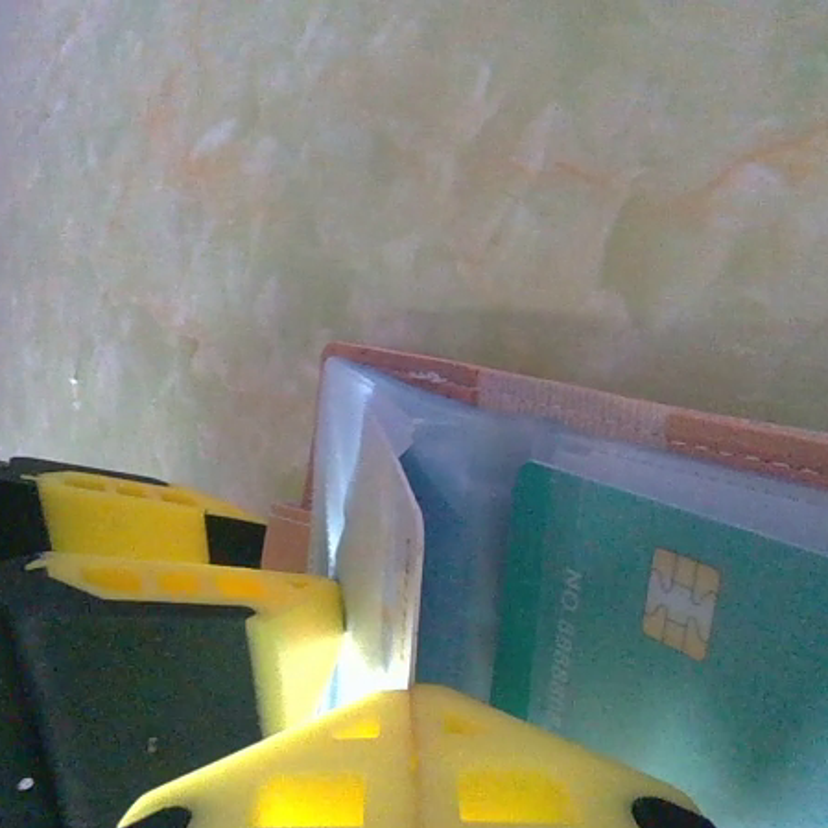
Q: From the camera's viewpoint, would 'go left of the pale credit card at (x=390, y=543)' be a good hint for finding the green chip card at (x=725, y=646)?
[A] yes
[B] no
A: B
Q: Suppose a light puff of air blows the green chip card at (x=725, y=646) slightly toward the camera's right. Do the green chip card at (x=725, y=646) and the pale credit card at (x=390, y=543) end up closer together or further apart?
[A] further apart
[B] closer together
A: A
